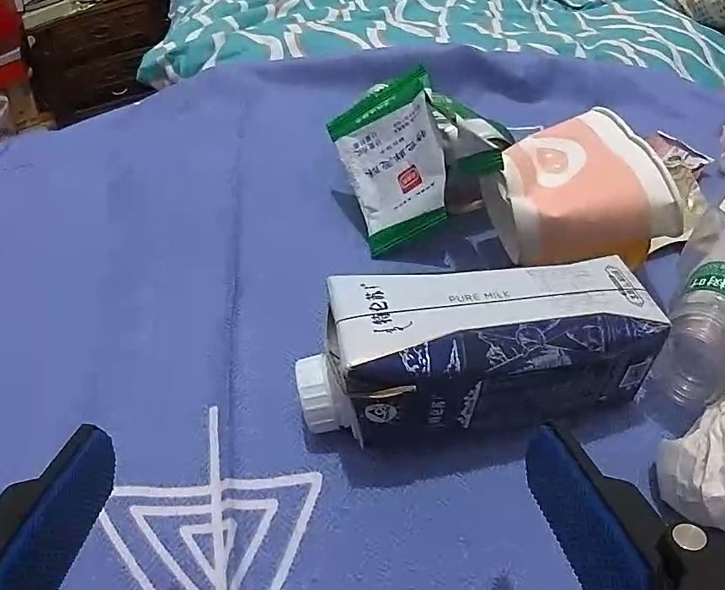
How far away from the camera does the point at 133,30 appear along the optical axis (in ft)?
4.666

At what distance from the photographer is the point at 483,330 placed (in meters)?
0.160

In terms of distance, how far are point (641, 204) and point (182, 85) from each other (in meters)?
0.399

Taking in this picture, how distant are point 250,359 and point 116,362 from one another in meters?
0.063

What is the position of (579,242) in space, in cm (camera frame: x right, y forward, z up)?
(9.9, 22.0, 2.3)

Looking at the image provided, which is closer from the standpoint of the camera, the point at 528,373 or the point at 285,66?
the point at 528,373

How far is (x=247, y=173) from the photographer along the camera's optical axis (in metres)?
0.333

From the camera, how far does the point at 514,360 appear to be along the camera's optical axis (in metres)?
0.159

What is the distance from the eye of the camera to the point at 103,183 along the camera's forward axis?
1.090ft

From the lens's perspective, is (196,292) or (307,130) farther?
(307,130)

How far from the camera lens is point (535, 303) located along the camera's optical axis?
16.9cm

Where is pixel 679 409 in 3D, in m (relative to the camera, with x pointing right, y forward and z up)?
(0.141, 0.193, -0.050)

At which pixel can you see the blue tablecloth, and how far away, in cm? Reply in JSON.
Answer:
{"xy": [135, 264], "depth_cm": 26.2}

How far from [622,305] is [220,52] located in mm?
497

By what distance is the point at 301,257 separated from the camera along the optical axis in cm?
26.7

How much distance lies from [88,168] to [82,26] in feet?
4.742

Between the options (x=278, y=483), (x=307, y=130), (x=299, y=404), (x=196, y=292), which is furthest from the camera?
(x=307, y=130)

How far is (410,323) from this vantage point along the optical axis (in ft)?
0.530
